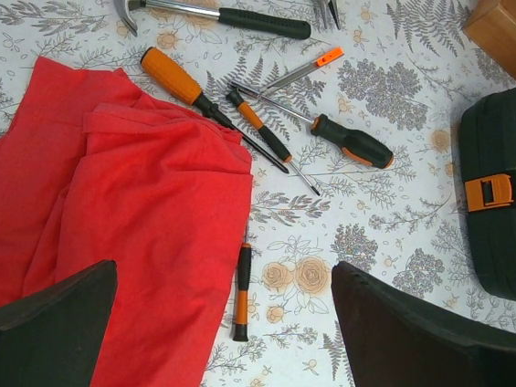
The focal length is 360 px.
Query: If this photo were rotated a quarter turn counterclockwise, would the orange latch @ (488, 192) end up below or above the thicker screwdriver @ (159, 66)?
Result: above
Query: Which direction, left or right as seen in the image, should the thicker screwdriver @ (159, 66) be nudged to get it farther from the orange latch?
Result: left
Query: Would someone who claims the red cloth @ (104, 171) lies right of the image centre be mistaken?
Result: yes
